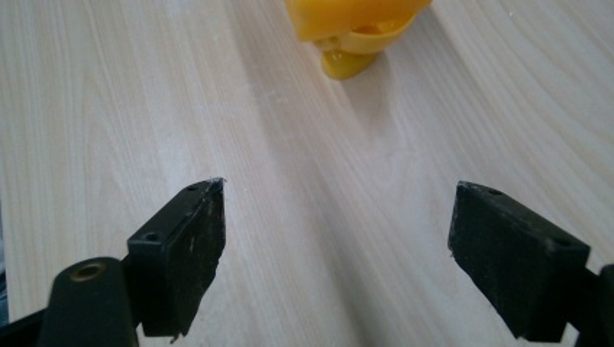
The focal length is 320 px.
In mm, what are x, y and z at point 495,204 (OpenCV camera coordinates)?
(48, 8, 79)

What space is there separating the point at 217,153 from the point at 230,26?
4.01 inches

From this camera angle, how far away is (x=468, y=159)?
0.623 ft

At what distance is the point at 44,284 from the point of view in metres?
0.186

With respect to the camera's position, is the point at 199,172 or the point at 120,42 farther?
the point at 120,42

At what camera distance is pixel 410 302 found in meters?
0.169

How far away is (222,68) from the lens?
8.79 inches

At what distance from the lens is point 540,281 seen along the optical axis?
6.4 centimetres

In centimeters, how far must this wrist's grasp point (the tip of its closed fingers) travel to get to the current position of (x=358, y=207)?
7.8

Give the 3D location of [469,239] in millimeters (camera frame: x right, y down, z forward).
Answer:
(47, 18, 89)

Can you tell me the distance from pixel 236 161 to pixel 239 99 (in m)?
0.045

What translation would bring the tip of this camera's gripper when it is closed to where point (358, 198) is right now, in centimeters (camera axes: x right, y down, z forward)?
(2.2, 0.6, 7.5)

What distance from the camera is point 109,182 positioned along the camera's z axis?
20.3 centimetres

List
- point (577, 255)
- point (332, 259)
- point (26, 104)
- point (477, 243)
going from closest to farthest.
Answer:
point (577, 255), point (477, 243), point (332, 259), point (26, 104)

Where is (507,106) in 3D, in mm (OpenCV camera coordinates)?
(128, -43, 198)

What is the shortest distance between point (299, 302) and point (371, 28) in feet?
0.501

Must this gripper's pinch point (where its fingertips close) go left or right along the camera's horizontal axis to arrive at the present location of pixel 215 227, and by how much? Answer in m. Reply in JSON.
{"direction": "left", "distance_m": 0.035}

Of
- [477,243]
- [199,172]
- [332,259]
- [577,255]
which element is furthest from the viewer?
[199,172]

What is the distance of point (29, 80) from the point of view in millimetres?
233

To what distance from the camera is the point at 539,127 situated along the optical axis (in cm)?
19.3

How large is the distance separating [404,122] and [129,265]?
176 mm

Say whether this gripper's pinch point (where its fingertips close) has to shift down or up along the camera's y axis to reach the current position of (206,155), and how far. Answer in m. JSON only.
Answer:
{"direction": "up", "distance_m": 0.021}

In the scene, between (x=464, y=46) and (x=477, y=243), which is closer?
(x=477, y=243)

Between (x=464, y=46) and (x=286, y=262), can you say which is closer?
(x=286, y=262)

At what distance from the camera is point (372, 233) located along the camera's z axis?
181mm

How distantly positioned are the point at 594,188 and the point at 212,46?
0.855 feet

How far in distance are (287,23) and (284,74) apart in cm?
4.4
